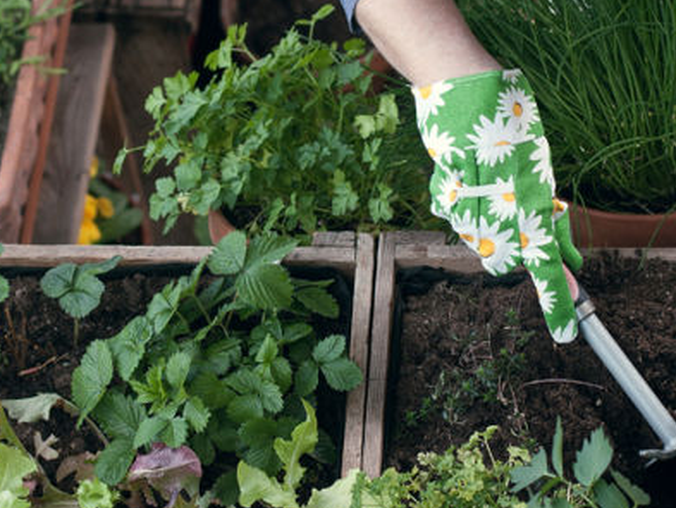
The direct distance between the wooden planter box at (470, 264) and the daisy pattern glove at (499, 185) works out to 7.9 cm.
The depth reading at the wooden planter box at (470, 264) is 115.9 cm.
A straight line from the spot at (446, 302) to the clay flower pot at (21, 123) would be 45.8 cm long.
